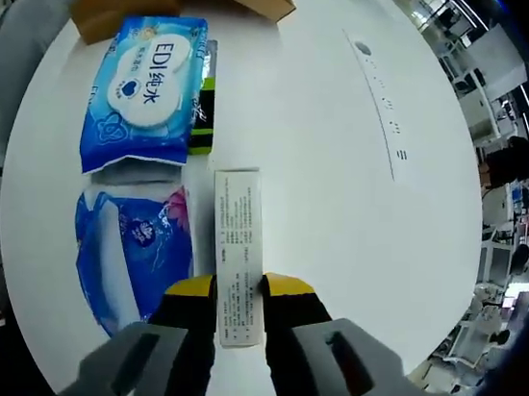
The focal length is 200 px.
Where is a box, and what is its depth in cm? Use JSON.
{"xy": [237, 185], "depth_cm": 12.2}
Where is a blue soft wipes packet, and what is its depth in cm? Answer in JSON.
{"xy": [143, 99], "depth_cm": 14.8}
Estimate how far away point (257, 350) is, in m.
0.157
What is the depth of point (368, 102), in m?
0.229
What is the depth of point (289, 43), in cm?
22.6
